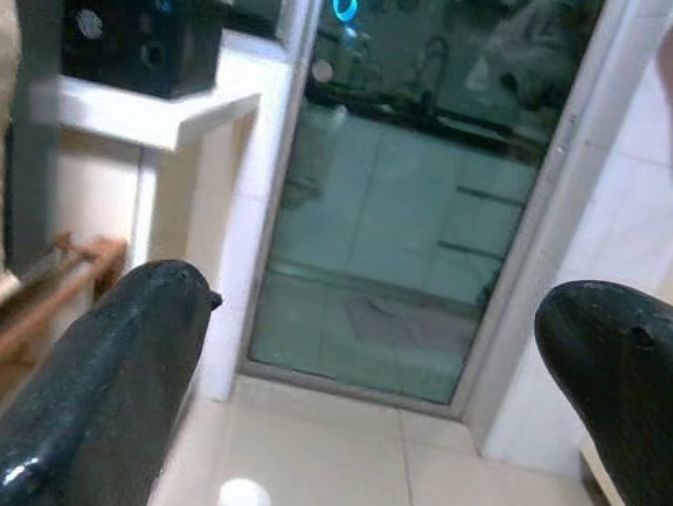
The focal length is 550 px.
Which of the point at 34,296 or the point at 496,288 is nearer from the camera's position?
the point at 34,296

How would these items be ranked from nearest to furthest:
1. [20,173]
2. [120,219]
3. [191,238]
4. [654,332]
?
[654,332] → [20,173] → [120,219] → [191,238]

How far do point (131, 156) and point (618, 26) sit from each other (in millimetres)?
836

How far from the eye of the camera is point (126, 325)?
0.07 metres

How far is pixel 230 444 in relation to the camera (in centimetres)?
115.8

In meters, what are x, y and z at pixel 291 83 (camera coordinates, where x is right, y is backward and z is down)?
(-0.087, -1.032, -0.323)

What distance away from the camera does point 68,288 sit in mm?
516

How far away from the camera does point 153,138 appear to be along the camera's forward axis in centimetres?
58.2

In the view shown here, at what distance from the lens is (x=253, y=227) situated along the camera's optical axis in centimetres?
112.6

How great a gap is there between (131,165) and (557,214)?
0.80m

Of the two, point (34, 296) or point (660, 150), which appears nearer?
point (34, 296)

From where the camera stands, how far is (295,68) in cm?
103.8

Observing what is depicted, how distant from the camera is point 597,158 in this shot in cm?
95.3

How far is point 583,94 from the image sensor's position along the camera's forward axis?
3.233ft

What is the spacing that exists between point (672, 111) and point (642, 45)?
0.12m

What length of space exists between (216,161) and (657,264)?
2.598 feet

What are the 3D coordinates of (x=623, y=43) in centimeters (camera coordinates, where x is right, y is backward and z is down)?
(49.2, -92.5, -35.8)

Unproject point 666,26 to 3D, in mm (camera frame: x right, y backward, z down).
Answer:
(527, -859, -361)

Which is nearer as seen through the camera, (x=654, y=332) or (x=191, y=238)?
(x=654, y=332)

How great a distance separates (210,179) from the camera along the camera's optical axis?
88.6 centimetres

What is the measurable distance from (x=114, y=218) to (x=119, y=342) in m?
0.61

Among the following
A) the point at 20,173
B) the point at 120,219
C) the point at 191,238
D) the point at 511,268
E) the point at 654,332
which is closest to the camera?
the point at 654,332
